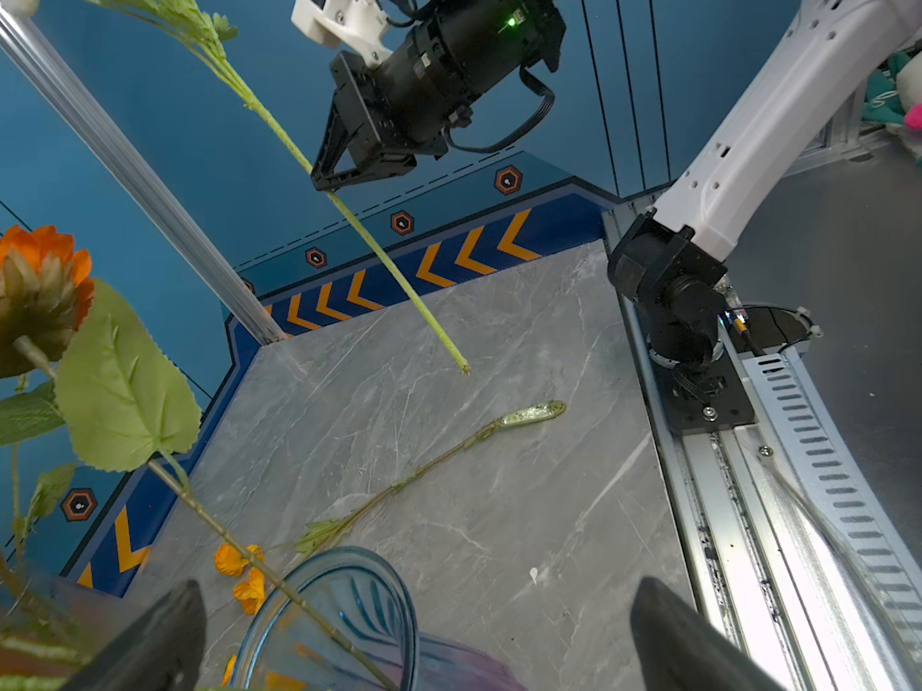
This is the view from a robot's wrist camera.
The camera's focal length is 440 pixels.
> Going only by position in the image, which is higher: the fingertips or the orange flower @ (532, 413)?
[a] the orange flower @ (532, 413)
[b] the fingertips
a
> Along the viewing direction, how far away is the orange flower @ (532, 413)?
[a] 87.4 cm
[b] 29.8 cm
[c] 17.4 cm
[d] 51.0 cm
d
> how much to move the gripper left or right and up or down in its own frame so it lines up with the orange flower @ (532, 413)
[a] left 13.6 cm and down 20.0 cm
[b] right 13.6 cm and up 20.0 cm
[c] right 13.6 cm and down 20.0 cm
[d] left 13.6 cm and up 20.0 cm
c
